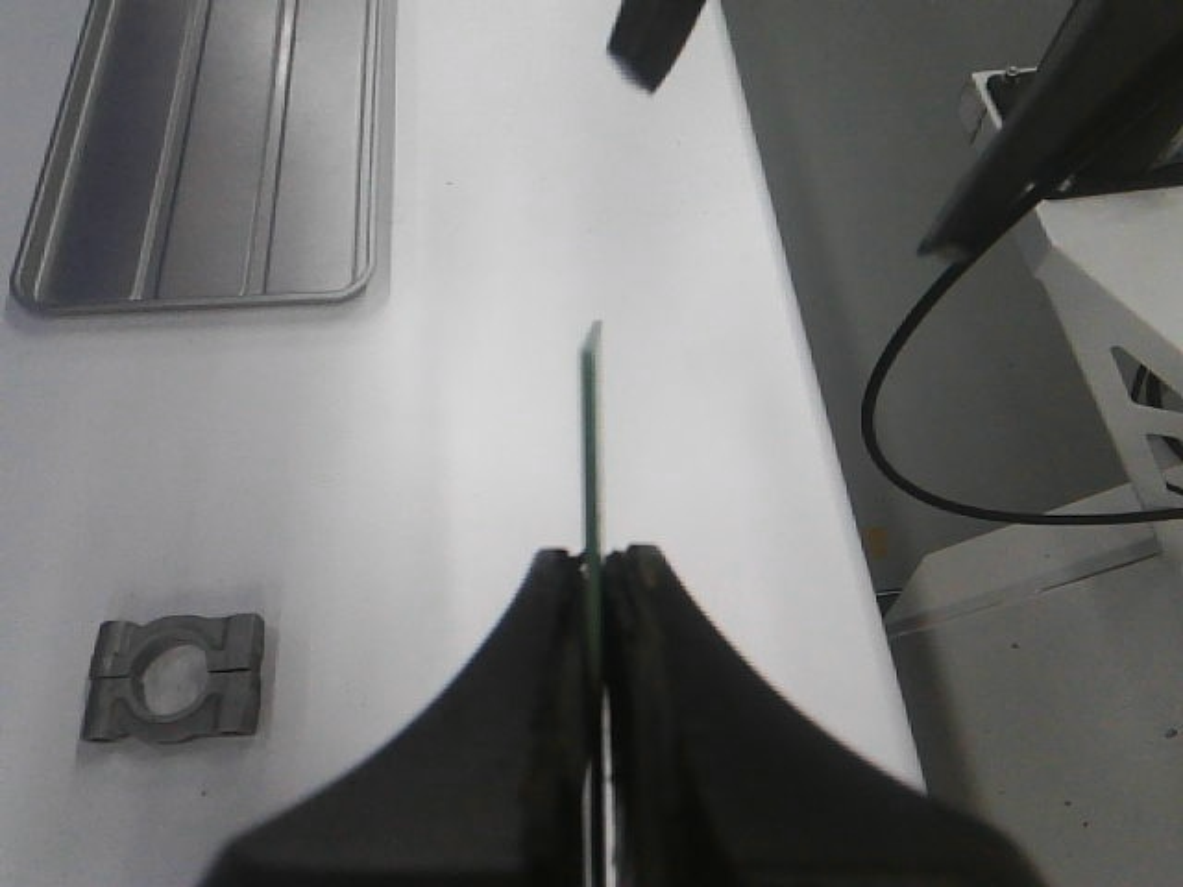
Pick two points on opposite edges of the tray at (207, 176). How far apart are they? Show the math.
Real span: about 14.3 cm
Edges: (47, 156), (376, 156)
Apparent span = 376 - 47 = 329 px
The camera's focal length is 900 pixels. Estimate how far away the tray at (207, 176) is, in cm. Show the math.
Depth = focal length * real span / apparent span = 900 * 14.3 / 329 = 39.1 cm
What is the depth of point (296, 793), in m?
0.293
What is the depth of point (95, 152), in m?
0.418
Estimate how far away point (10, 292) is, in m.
0.380
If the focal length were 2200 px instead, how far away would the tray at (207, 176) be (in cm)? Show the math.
Depth = focal length * real span / apparent span = 2200 * 14.3 / 329 = 95.6 cm
